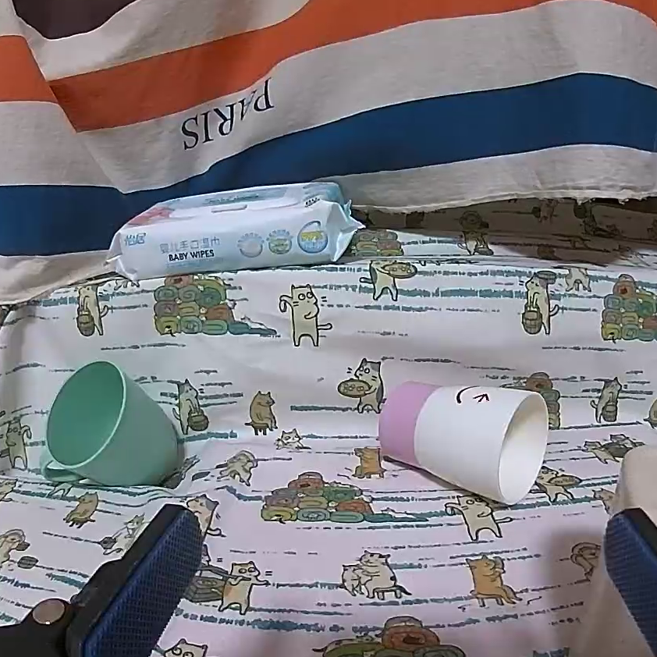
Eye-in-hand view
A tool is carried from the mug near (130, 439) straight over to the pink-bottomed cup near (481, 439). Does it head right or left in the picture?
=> right
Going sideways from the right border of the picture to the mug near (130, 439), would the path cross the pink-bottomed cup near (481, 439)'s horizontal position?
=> yes
